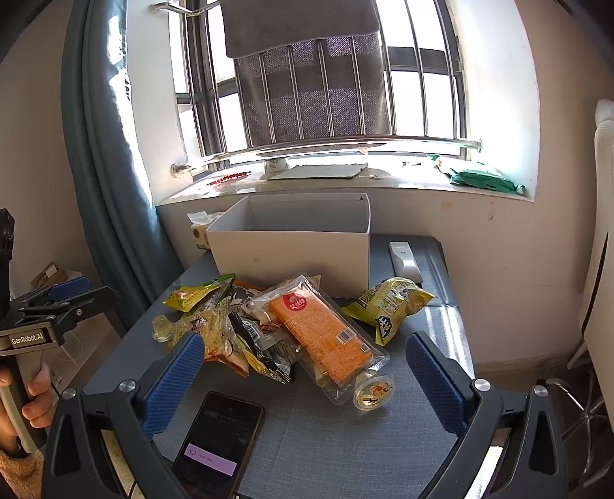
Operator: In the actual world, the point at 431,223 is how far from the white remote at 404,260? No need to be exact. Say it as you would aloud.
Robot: One hundred eighty-nine millimetres
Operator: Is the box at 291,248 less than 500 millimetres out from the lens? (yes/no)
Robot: Yes
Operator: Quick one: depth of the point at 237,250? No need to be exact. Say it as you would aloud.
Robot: Four hundred eight millimetres
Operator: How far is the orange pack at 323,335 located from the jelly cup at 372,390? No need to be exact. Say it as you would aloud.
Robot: Eighty-two millimetres
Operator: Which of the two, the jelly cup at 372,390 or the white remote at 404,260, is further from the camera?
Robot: The white remote
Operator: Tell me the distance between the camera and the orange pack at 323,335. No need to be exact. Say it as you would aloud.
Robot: Two hundred fifty-three millimetres
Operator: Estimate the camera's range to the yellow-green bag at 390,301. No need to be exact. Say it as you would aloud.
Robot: Two hundred ninety-six millimetres
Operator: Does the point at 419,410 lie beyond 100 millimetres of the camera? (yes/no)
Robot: Yes
